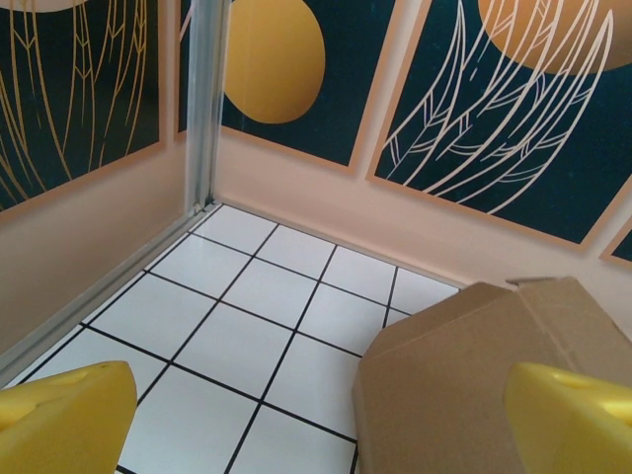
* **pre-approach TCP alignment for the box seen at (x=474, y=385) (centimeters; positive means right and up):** +11, -14
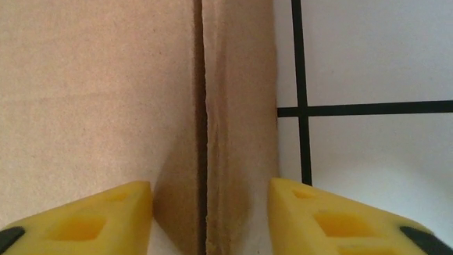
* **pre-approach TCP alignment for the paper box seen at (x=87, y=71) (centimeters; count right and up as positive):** -5, +2
